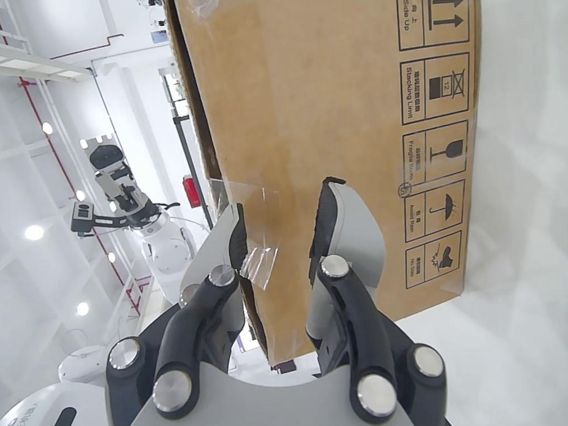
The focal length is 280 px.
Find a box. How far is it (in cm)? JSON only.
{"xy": [323, 57], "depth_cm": 14.0}
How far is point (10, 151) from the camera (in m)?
4.251
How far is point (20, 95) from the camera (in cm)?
474.3
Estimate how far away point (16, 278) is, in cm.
377.4
